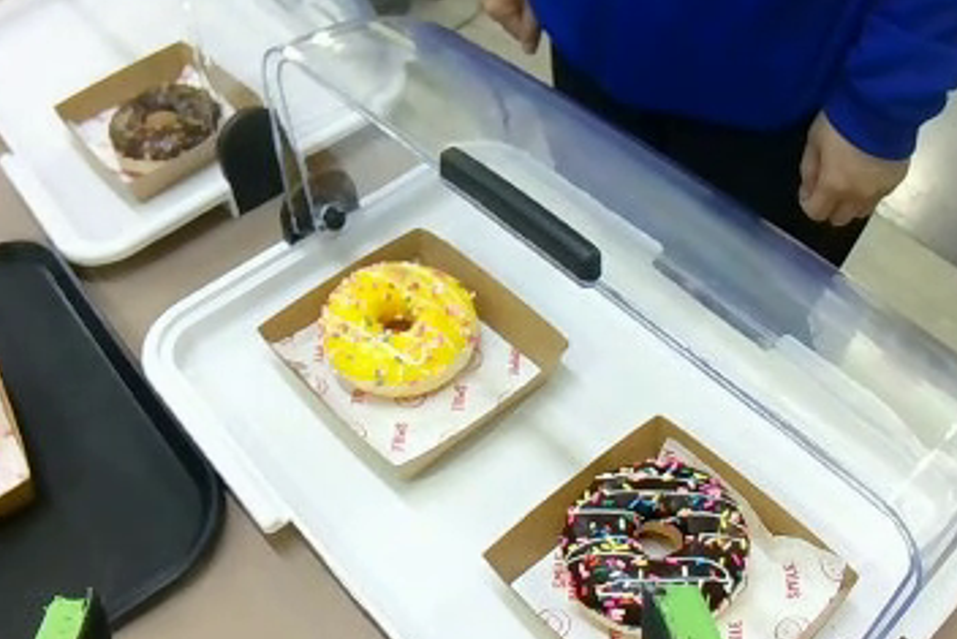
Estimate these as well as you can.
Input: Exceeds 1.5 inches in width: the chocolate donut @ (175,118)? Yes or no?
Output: Yes
